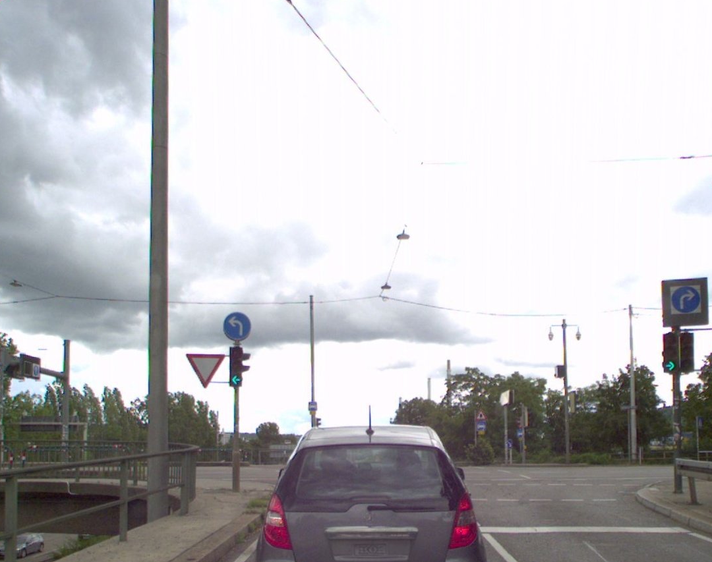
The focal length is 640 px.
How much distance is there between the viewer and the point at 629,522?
960cm

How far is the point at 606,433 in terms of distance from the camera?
48138 millimetres

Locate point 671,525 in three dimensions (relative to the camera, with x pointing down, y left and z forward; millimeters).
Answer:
(3688, -4877, 9210)

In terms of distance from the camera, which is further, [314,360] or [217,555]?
[314,360]

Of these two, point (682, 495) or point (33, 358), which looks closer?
point (682, 495)

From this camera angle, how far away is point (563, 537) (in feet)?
26.6

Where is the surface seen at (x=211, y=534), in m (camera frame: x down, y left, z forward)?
(3.14, 1.83, 7.65)

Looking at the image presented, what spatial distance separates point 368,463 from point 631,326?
44.0 meters

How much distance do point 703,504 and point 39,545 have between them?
48049 mm

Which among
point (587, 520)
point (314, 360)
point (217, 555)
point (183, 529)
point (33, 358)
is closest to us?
point (217, 555)

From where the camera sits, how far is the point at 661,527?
29.7 feet

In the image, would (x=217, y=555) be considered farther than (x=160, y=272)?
No

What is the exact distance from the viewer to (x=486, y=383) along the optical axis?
70233 mm

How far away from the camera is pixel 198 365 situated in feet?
45.0

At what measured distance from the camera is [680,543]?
7.72 m

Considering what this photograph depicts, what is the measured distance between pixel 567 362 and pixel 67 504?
803 inches

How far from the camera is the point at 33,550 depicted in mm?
44292

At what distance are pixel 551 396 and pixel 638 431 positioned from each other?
959cm

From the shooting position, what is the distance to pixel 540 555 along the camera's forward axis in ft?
22.8

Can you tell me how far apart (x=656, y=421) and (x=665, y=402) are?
1.80 metres

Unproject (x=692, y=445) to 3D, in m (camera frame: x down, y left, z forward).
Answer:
(11.00, -22.95, 41.68)

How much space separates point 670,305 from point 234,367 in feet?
31.2

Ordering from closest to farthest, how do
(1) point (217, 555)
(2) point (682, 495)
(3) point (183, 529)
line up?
(1) point (217, 555) → (3) point (183, 529) → (2) point (682, 495)
